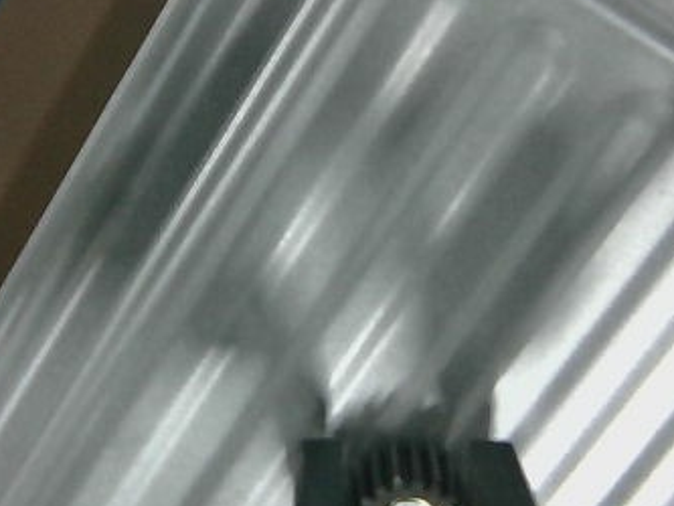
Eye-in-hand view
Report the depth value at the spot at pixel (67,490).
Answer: 6.6 in
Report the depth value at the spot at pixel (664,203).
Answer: 5.9 in
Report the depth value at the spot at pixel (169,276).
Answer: 6.1 in
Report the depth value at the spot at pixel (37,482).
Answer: 6.6 in
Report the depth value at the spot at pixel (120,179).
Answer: 5.9 in
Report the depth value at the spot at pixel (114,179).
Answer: 5.9 in
